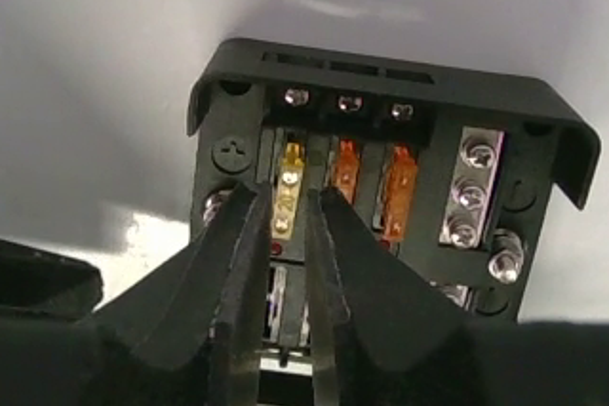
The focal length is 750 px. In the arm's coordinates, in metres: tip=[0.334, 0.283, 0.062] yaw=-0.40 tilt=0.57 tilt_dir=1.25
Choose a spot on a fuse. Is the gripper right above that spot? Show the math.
Fuse: at (292, 157)
Spot straight below the gripper: (280, 165)
Offset right in the picture ≈ 0.002 m
Offset up in the picture ≈ 0.002 m
Picture right, in the arm's axes = (cos(yaw), sin(yaw)) = (cos(-0.40), sin(-0.40)) = (0.921, -0.389)
Picture up, in the arm's axes = (-sin(yaw), cos(yaw)) = (0.389, 0.921)
Move = offset right · picture right + offset up · picture up = 0.002 · (0.921, -0.389) + 0.002 · (0.389, 0.921) = (0.003, 0.001) m
New position = tip + move = (0.334, 0.283) + (0.003, 0.001) = (0.337, 0.284) m
Distance to move = √(0.003² + 0.001²) = 0.003 m
Lined up (within 0.02 m)? 0.003 < 0.02, so yes
